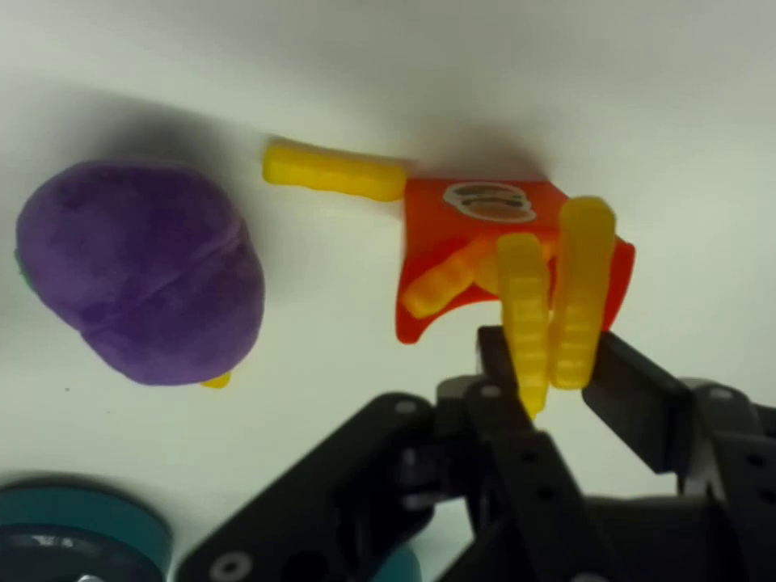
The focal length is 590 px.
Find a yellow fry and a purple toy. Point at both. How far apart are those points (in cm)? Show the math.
Yellow fry: pixel (441, 281), depth: about 19.9 cm
Purple toy: pixel (137, 271), depth: about 18.0 cm
Difference in the image plane: about 9.2 cm
Depth difference = 19.9 - 18.0 = 1.9 cm
Total distance = sqrt(difference in the image plane^2 + depth difference^2) = sqrt(9.2^2 + 1.9^2) = 9.4 cm
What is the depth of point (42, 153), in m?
0.213
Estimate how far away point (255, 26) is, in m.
0.196
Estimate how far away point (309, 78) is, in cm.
20.8
